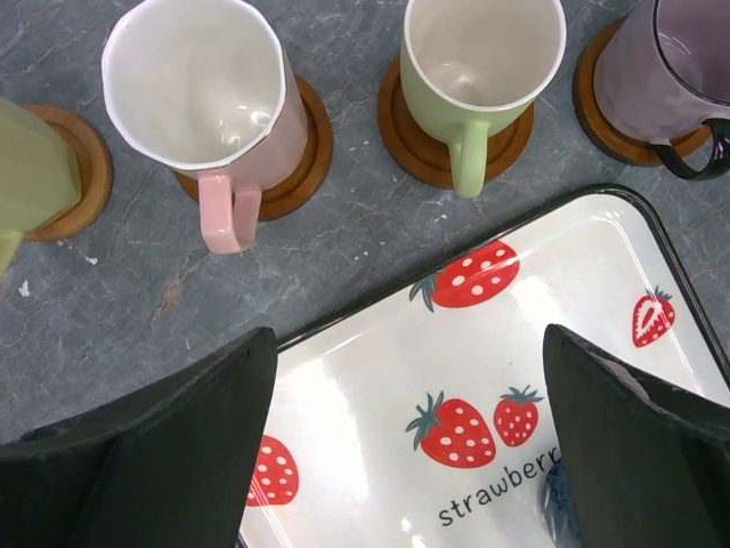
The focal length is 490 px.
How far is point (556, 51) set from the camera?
0.779 ft

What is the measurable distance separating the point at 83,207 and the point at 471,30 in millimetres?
272

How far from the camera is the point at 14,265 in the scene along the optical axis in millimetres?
353

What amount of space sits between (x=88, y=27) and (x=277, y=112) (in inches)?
8.58

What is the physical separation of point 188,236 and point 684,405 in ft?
1.068

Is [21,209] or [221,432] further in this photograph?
[21,209]

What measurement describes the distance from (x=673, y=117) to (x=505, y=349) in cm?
18.2

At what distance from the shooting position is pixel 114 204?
35.2 cm

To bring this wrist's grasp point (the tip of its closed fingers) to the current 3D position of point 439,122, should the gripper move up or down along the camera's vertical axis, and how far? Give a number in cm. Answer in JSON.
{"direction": "up", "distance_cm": 10.5}

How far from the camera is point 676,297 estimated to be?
13.06 inches

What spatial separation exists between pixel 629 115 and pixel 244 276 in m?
0.278

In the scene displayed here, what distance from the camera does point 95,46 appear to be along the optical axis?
0.355 metres

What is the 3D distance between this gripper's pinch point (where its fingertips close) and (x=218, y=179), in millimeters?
139

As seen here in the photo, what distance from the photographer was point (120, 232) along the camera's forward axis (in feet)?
1.154

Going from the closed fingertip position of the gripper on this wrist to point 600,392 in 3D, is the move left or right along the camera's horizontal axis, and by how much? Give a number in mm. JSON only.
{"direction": "right", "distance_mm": 36}

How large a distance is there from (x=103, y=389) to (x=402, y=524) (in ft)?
0.735

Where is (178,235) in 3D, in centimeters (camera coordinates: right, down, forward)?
(-12.6, -2.6, 35.1)

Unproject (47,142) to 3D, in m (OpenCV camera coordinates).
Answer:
(-0.180, -0.075, 0.299)

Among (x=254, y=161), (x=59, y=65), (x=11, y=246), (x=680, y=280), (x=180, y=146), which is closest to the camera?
(x=254, y=161)

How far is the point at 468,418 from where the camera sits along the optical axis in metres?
0.340

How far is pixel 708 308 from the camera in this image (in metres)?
0.340

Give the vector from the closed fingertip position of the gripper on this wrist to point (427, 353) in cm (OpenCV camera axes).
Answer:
(3.1, 3.6, 19.3)

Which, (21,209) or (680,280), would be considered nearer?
(21,209)

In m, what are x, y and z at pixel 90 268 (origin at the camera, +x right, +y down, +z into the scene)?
(-0.185, -0.003, 0.352)

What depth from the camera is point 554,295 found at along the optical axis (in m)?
0.339

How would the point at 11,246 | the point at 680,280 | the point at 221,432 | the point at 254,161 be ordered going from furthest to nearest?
the point at 680,280
the point at 11,246
the point at 254,161
the point at 221,432

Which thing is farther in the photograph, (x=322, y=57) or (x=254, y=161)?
(x=322, y=57)
